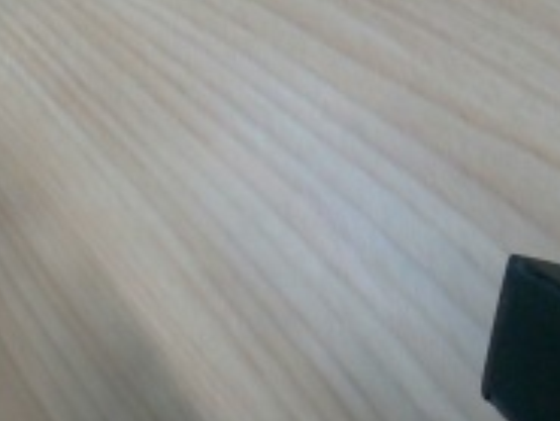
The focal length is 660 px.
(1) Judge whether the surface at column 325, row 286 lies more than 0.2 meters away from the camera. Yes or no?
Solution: No.
